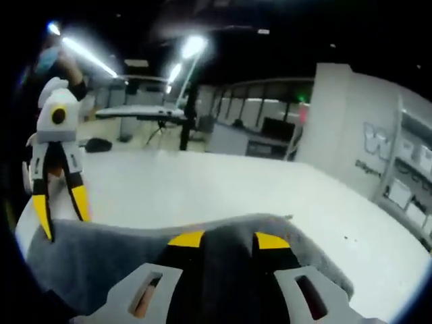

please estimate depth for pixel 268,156 2.32 m
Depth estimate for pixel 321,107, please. 1.90 m
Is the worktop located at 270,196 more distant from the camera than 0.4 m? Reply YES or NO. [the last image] NO
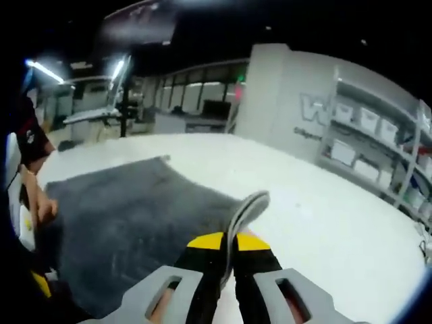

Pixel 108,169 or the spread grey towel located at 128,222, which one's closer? the spread grey towel located at 128,222
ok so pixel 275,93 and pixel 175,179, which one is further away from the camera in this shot pixel 275,93
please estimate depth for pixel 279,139 2.40 m
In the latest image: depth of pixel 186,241 0.16 m
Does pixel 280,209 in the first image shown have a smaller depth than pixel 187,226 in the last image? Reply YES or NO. NO
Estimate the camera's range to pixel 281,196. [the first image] 0.32 m
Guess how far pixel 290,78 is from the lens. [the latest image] 2.01 m
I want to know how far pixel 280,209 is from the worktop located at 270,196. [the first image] 0.05 m
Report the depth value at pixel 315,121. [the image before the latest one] 2.02 m
